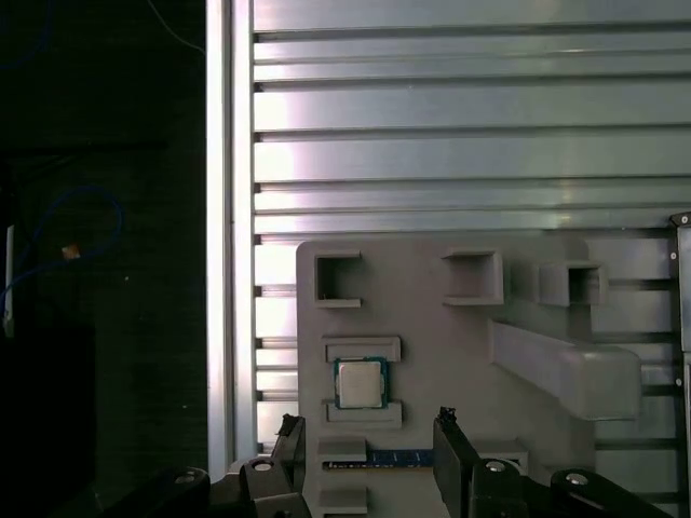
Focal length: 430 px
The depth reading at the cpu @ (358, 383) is 30.5 cm.
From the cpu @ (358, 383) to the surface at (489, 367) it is 9.9 cm.
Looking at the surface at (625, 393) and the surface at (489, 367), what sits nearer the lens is the surface at (625, 393).
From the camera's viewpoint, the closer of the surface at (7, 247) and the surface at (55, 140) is the surface at (7, 247).
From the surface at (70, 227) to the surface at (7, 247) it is 24.1 cm.
